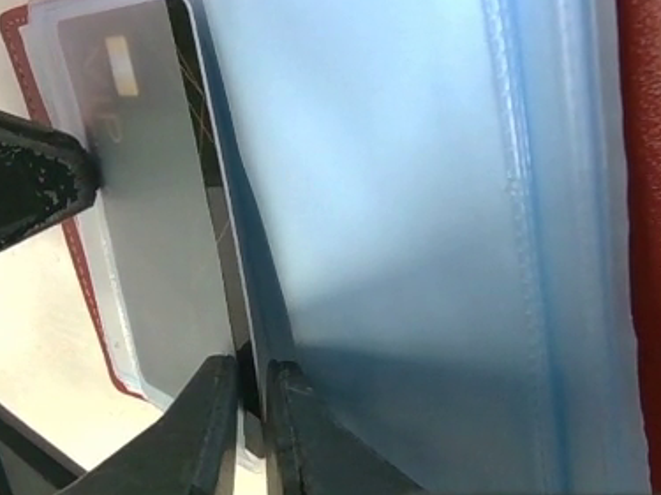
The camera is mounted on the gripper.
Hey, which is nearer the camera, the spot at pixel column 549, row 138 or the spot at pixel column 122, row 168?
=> The spot at pixel column 549, row 138
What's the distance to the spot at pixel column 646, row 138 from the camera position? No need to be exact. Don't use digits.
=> Nine centimetres
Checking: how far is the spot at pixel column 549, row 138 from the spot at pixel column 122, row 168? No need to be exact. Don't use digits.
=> Ten centimetres
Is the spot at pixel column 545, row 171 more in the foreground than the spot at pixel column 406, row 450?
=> Yes
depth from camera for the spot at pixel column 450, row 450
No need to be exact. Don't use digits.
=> Twelve centimetres
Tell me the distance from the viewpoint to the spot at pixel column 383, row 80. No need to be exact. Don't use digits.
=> Eleven centimetres
